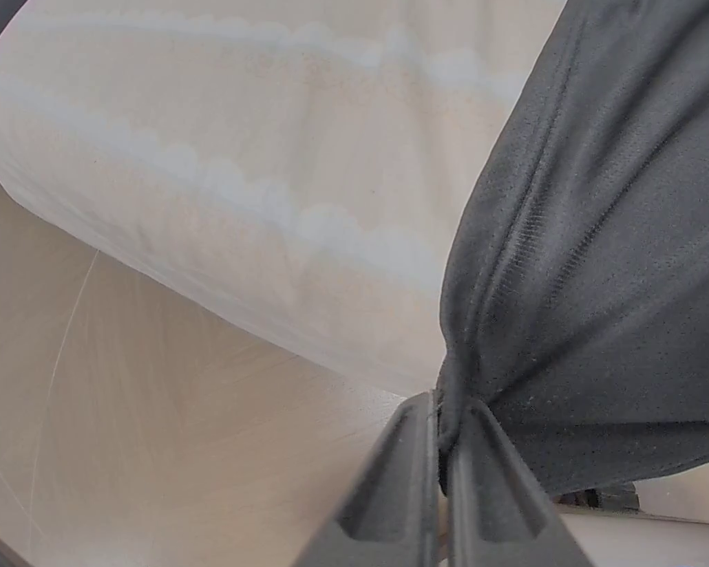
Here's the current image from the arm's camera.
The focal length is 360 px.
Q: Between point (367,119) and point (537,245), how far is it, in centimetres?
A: Around 7.8 cm.
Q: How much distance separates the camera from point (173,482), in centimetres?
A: Maybe 59.8 cm.
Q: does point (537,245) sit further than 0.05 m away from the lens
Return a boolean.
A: True
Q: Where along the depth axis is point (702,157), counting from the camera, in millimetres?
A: 81 mm.
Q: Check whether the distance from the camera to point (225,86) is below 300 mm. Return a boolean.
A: True
